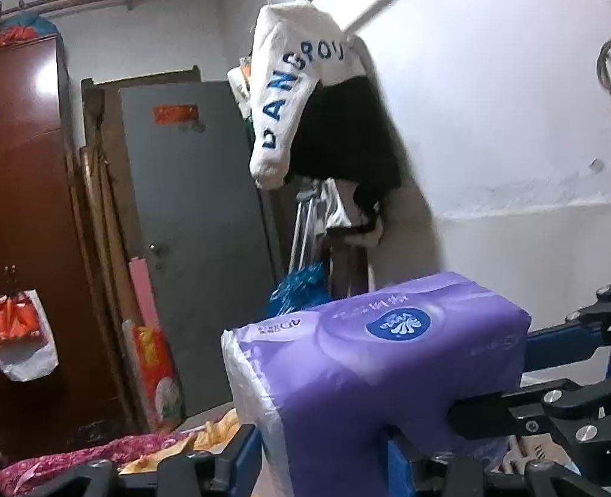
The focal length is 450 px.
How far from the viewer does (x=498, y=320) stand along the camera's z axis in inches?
6.48

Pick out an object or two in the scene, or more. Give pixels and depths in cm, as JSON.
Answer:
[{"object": "grey door", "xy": [199, 242], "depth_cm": 255.5}]

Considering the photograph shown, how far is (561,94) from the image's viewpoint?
78.8 cm

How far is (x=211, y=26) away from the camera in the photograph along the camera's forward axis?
2803 millimetres

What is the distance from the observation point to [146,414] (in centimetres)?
224.0

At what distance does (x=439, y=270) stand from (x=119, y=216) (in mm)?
1919

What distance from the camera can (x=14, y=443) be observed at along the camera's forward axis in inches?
70.25

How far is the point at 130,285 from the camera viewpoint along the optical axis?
2.45 meters

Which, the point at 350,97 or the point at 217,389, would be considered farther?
the point at 217,389

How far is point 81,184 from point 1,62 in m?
0.89

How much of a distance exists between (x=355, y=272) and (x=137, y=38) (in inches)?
88.12

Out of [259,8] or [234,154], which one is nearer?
[259,8]

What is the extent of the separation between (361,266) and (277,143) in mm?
650

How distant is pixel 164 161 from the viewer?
2.47 metres

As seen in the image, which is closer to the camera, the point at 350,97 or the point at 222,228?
the point at 350,97

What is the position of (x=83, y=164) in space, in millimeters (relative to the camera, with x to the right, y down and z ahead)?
(-1289, -542, 2377)

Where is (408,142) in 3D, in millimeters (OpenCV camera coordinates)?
(306, -328, 1311)

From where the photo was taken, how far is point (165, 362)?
235.3 cm
